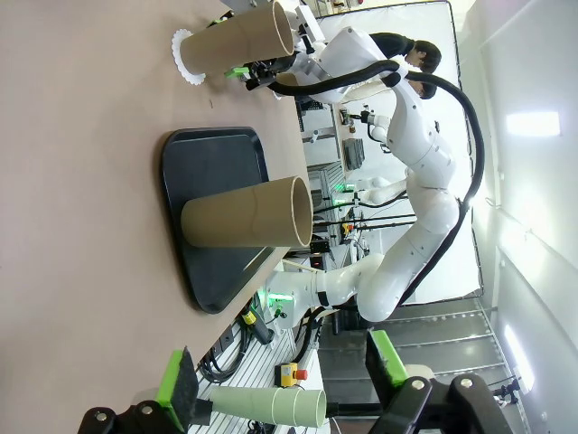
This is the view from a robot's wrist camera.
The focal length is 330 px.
the spot at pixel <495, 282> depth from viewpoint: 157.0 in
depth separation the spot at pixel <56, 146> to the tray located at <217, 172>: 10.9 in
direct distance the spot at pixel <500, 259>–the tray located at <217, 172>: 184.0 in
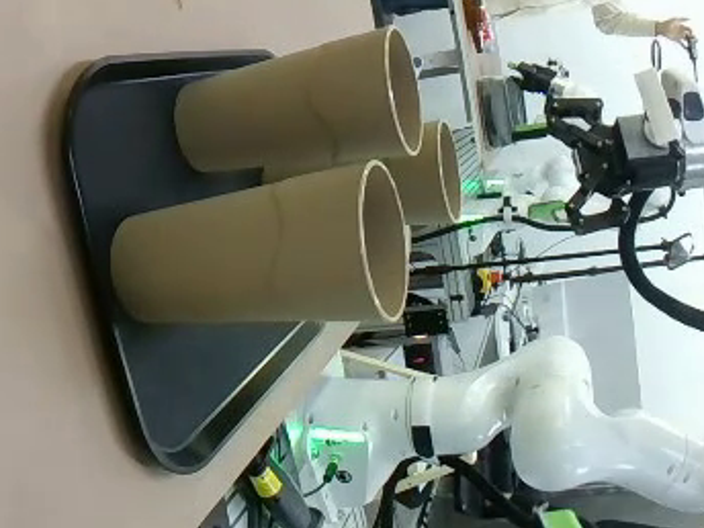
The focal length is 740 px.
the cups located at <283, 191> depth from viewpoint: 15.4 in
direct distance the cups located at <283, 191>–the spot at pixel <197, 101>: 5.7 in
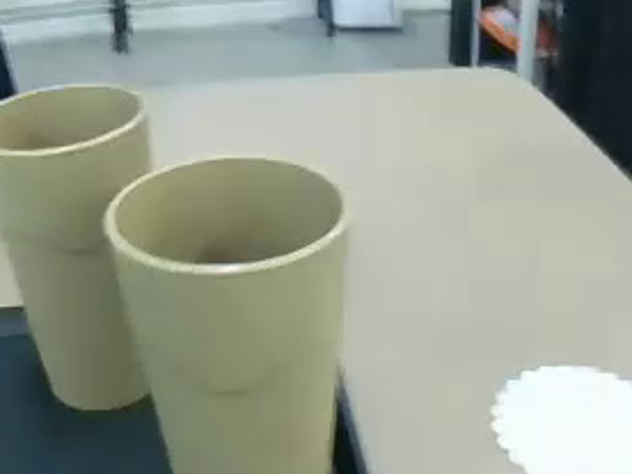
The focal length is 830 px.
the bare doily located at <585, 427> depth from viewpoint: 16.3 in
direct distance the spot at pixel <621, 163>–the bare doily located at <585, 427>: 79.4 in
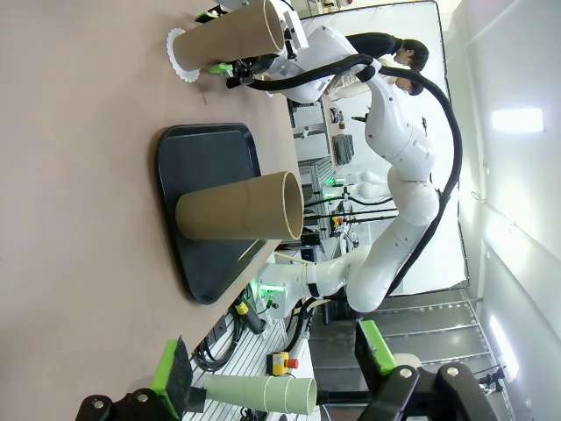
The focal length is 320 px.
the black tray located at <210, 176> depth from viewpoint: 20.3 in
direct distance the black tray located at <210, 176>–the spot at pixel <476, 184>: 188.0 in
